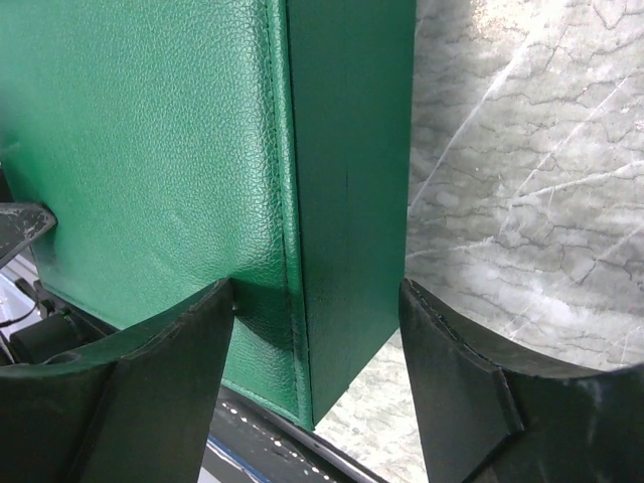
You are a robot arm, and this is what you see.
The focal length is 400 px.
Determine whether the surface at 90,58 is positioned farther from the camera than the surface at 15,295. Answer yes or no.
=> no
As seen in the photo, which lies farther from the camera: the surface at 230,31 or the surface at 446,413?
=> Farther: the surface at 230,31
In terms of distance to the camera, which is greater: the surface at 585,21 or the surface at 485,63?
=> Probably the surface at 485,63.
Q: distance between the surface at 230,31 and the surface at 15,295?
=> Looks like 68.6 cm.
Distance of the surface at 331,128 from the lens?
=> Somewhere near 12.6 cm.
